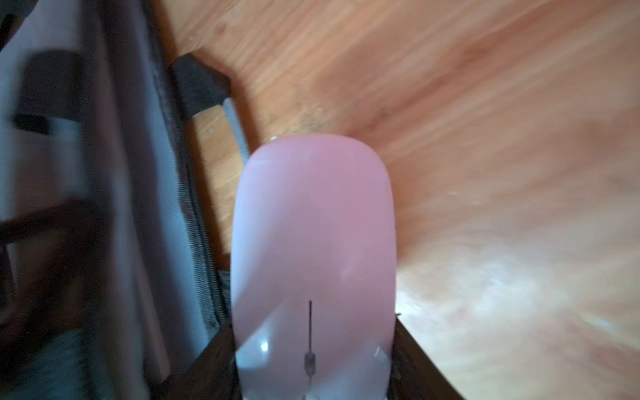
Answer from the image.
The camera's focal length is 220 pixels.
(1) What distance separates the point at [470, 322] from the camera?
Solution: 12.0 cm
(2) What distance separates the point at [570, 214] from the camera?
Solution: 10.1 cm
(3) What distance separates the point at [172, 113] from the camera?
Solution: 16.6 cm
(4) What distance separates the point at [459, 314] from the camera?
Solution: 12.2 cm
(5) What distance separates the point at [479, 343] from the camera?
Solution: 12.0 cm
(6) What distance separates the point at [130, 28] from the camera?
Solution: 17.4 cm
